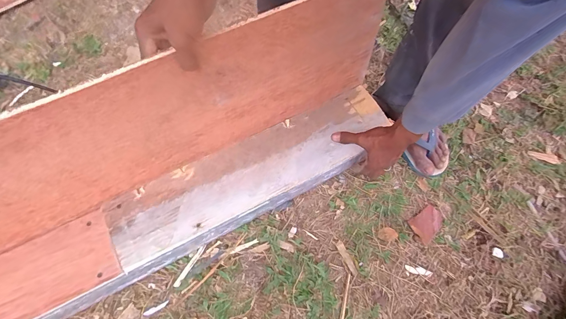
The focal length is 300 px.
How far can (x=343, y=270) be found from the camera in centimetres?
54.3

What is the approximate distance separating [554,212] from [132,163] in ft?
2.609

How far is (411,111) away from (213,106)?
0.297m

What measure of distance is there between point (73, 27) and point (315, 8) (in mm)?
854

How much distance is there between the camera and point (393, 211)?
0.595 metres

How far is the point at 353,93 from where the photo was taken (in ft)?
2.058

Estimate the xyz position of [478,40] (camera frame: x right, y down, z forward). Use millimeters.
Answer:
(197, -119, 296)

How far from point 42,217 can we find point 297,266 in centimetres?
42.4

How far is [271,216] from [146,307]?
273 millimetres

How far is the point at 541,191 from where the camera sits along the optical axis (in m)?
0.594

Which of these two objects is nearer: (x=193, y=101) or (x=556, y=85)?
(x=193, y=101)

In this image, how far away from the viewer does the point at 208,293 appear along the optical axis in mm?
551

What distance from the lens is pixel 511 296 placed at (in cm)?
50.8

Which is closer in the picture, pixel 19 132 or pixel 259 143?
pixel 19 132

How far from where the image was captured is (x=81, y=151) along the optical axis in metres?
0.434

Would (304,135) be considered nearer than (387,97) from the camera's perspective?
Yes

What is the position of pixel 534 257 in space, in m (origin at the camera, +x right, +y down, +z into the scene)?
(0.476, 0.185, 0.535)

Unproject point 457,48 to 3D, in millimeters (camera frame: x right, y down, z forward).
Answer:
(194, -123, 328)

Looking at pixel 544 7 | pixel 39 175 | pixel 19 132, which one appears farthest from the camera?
pixel 39 175

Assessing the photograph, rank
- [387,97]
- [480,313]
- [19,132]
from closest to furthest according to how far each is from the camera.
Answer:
1. [19,132]
2. [480,313]
3. [387,97]

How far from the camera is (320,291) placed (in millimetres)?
526

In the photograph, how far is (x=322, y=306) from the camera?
1.688ft

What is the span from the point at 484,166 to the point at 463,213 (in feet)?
0.405
